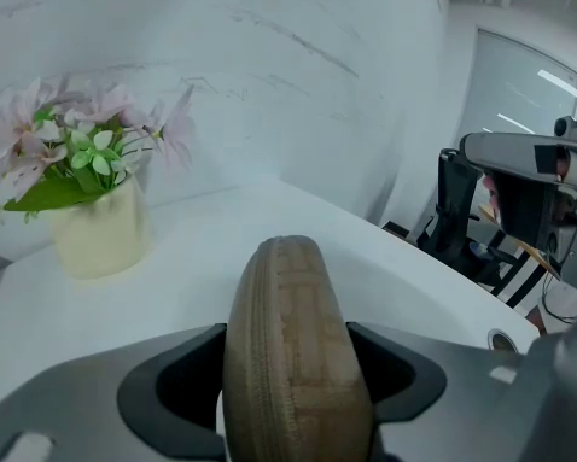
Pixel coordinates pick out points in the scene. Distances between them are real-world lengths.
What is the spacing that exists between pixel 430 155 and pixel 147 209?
2084 mm

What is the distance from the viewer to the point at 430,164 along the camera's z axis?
1463 mm

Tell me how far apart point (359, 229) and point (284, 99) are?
0.285 meters

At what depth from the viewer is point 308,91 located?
346 millimetres

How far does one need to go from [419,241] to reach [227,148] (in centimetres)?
125.5

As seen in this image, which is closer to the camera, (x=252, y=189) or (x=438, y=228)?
(x=252, y=189)

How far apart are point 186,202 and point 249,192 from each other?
0.377ft

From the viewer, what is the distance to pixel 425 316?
0.160m

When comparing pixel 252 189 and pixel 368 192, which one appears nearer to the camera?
pixel 252 189

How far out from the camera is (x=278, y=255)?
0.329ft

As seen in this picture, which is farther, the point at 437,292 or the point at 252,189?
the point at 252,189

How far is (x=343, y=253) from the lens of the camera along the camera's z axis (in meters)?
0.227

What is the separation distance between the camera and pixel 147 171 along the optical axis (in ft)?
0.714

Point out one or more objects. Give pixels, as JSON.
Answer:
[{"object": "vase", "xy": [102, 232]}, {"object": "case", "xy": [299, 381]}]

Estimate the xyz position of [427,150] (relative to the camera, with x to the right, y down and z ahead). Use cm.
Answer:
(131.5, -77.8, 142.8)

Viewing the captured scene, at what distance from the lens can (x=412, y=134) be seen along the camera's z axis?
1.085 metres

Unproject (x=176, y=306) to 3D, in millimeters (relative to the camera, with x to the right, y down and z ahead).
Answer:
(-96, 65, 134)

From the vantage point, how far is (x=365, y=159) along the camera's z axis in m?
0.712
